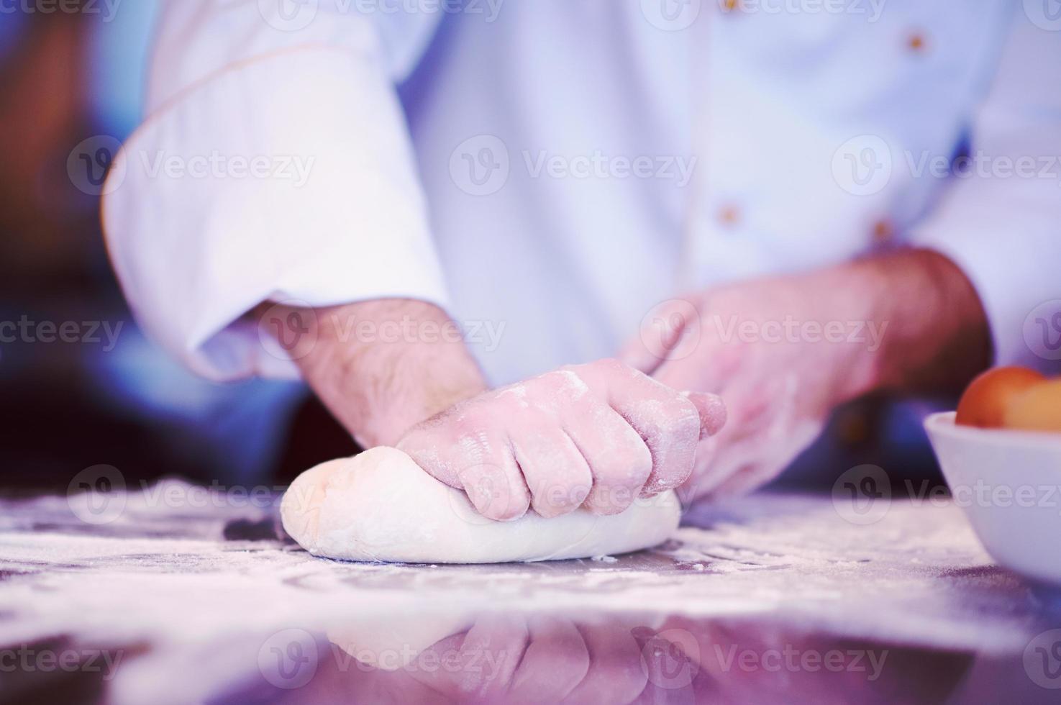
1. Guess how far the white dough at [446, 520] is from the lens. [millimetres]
416 millimetres
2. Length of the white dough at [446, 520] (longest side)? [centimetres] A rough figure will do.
14 centimetres
